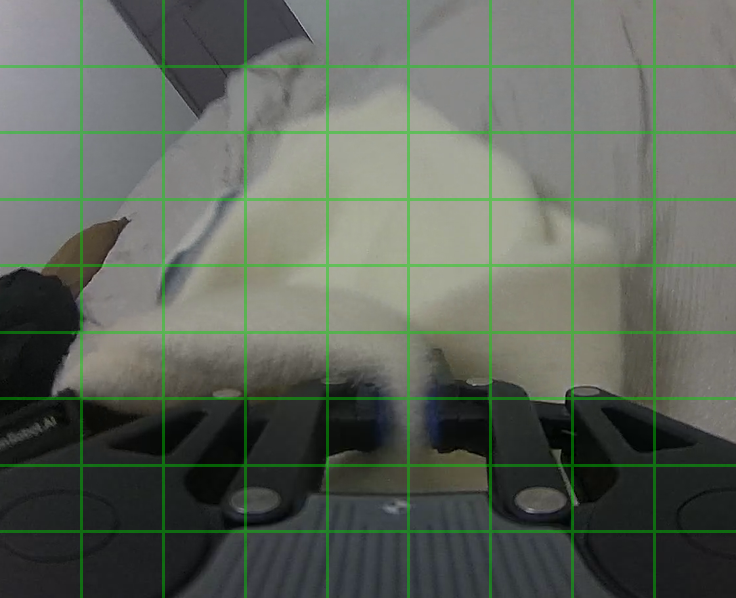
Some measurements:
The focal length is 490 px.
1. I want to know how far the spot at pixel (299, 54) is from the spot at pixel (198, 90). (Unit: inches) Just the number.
52.0
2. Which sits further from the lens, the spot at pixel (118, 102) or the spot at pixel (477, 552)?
spot at pixel (118, 102)
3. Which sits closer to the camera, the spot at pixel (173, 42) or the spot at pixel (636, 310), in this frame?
spot at pixel (636, 310)
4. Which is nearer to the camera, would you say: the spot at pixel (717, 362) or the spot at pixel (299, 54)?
spot at pixel (717, 362)
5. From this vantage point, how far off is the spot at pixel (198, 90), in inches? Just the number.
82.9
